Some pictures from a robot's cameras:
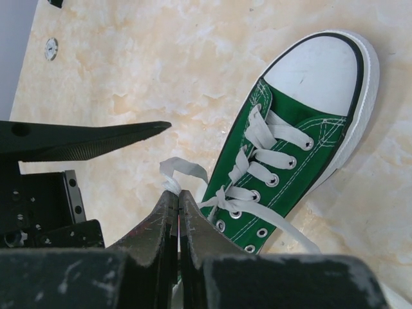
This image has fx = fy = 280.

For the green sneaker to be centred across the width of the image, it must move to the left.
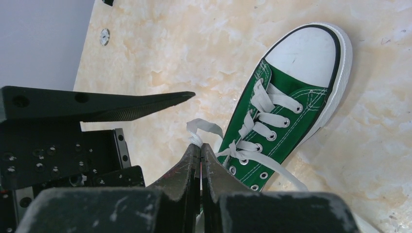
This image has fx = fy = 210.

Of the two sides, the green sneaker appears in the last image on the right.
